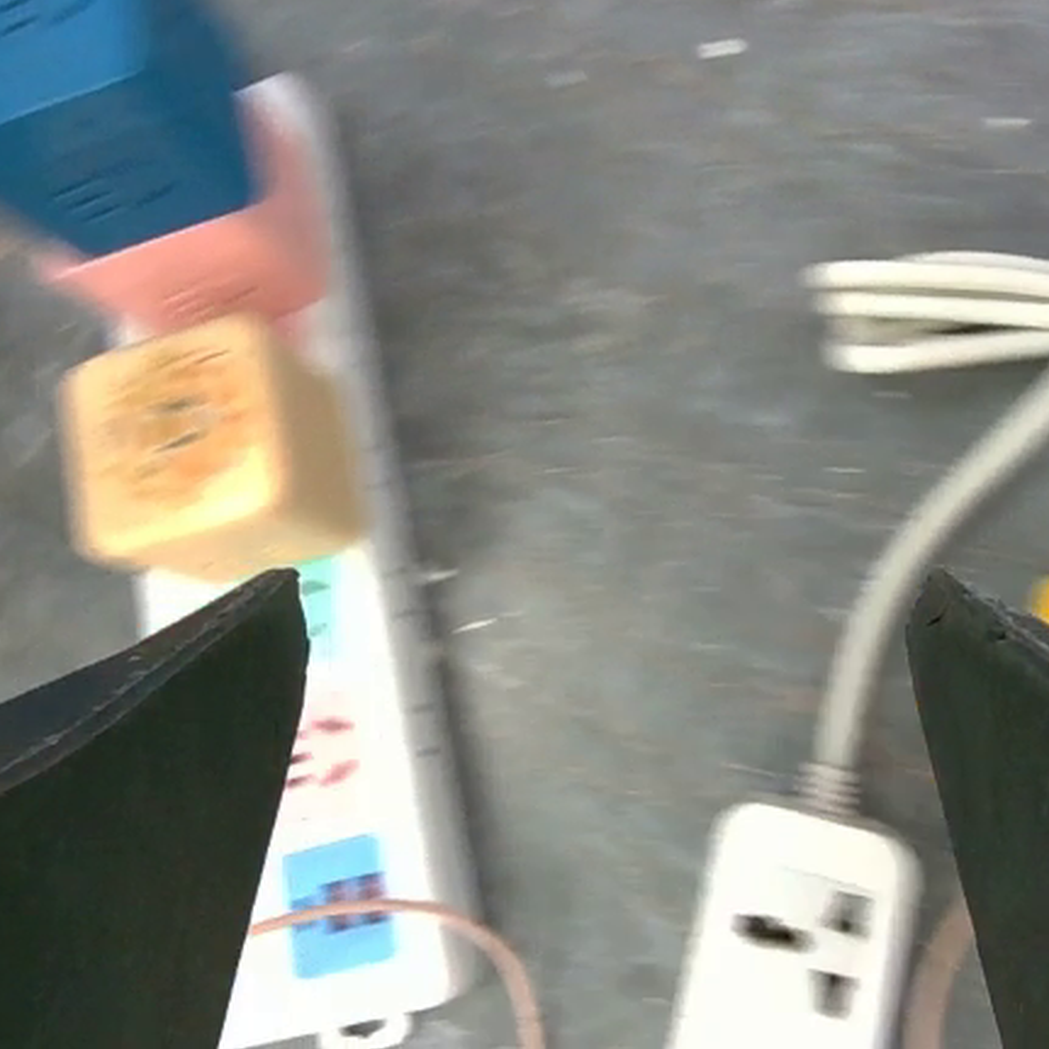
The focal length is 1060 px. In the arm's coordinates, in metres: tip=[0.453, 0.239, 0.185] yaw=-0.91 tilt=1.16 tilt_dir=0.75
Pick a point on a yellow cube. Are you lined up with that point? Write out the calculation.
Yellow cube: pixel (210, 456)
Spot straight below the gripper: (719, 674)
Error right in the picture ≈ -0.119 m
Error up in the picture ≈ 0.048 m
Picture right, in the arm's axes = (cos(yaw), sin(yaw)) = (cos(-0.91), sin(-0.91)) = (0.614, -0.790)
Picture up, in the arm's axes = (-sin(yaw), cos(yaw)) = (0.790, 0.614)
Move = error right * picture right + error up * picture up = -0.119 * (0.614, -0.790) + 0.048 * (0.790, 0.614) = (-0.035, 0.123) m
Goal = tip + move = (0.453, 0.239) + (-0.035, 0.123) = (0.418, 0.362) m
Distance to move = sqrt((-0.035)^2 + 0.123^2) = 0.128 m
Lined up (within 0.02 m)? 0.128 >= 0.02, so no
